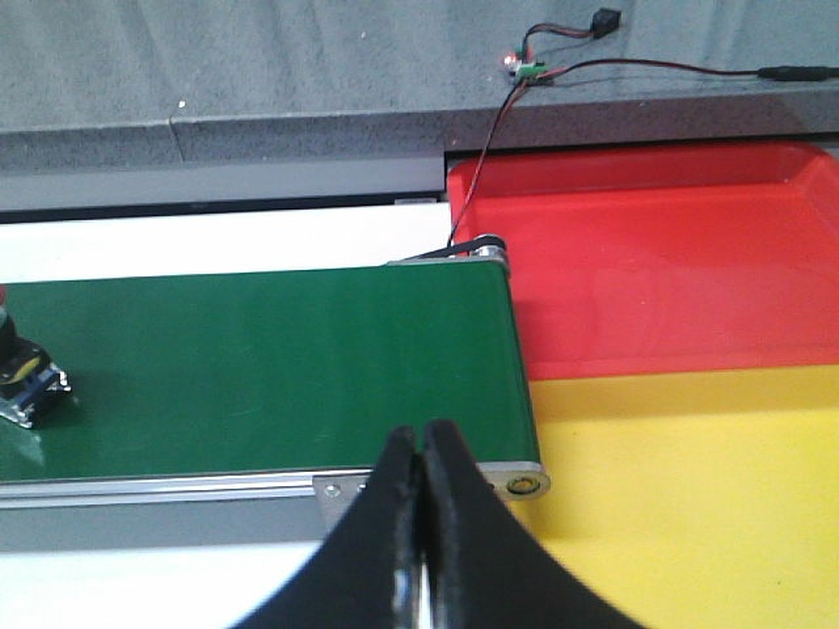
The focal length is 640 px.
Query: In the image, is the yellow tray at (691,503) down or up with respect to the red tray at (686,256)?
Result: Down.
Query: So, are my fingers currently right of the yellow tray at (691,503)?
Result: No.
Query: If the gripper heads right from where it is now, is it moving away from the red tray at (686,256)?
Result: No.
